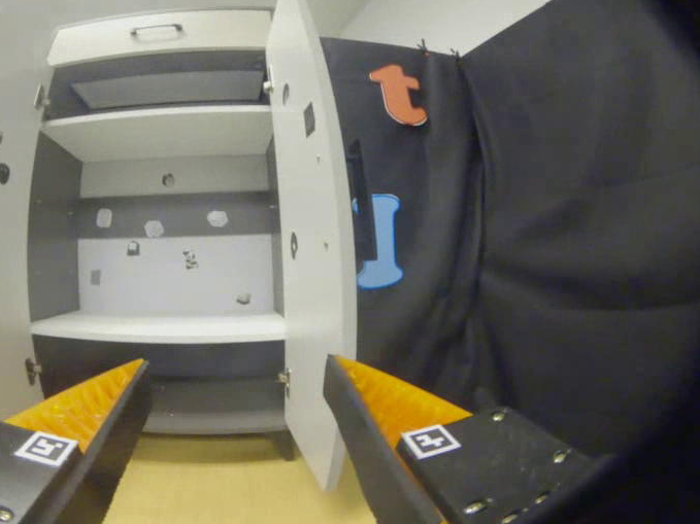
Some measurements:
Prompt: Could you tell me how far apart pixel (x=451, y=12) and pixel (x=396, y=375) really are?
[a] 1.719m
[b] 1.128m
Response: a

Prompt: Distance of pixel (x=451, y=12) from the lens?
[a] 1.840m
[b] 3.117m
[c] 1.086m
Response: c

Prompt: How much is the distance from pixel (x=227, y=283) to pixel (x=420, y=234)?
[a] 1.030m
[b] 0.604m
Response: b

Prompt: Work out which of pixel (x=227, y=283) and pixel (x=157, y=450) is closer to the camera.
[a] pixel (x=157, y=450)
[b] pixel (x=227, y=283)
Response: a

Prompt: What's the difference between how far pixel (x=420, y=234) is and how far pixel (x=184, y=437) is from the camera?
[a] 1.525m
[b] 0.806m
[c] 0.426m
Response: c

